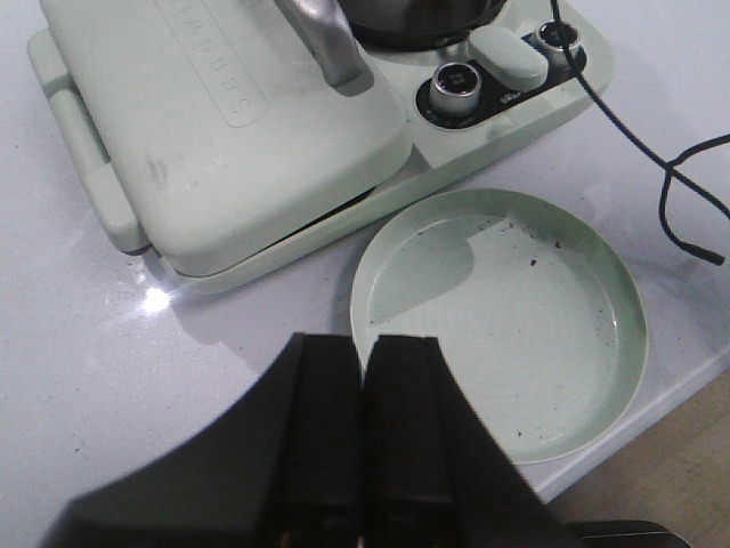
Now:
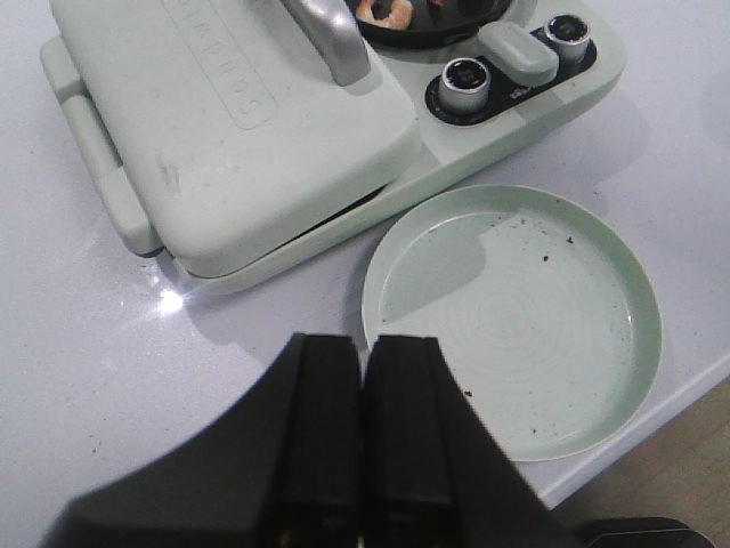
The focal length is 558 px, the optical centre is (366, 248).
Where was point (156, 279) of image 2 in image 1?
[143, 277]
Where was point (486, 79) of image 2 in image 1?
[477, 83]
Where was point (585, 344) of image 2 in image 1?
[571, 348]
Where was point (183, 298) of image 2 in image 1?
[169, 296]
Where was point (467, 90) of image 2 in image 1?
[457, 94]
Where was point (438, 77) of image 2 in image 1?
[429, 80]
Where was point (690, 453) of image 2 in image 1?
[671, 457]
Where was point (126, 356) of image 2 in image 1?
[110, 355]
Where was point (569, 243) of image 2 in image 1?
[557, 248]
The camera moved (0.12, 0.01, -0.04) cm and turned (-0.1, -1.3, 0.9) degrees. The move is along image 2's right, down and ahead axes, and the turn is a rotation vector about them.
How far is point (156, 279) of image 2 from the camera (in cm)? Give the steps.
In image 1: (143, 277)
Lens distortion: small
With the camera's turn undone = (143, 277) rotated by (0.1, 1.3, -0.9) degrees = (158, 279)
Shift in x = 158 - 156 = 2 px, too small to triangulate
Depth by eye ≈ 39.5 cm
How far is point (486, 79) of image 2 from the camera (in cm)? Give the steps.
In image 1: (477, 83)
Lens distortion: small
With the camera's turn undone = (477, 83) rotated by (0.1, 1.3, -0.9) degrees = (488, 79)
Shift in x = 488 - 486 = 2 px, too small to triangulate
Depth by eye ≈ 36.7 cm
